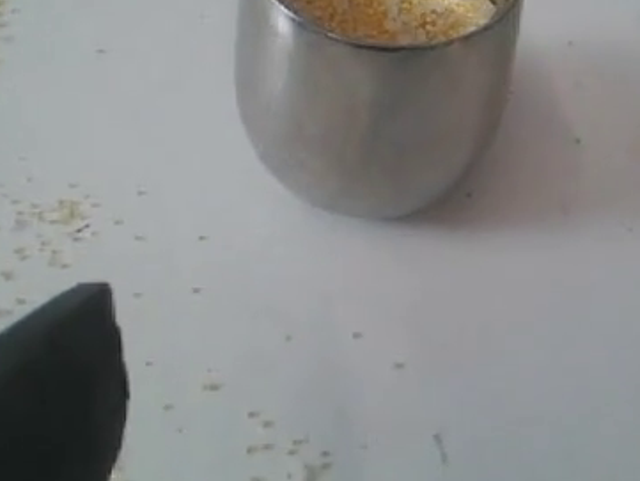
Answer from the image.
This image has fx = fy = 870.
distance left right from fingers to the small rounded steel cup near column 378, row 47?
Left by 17 mm

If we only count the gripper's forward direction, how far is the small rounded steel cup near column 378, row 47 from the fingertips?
Approximately 83 mm

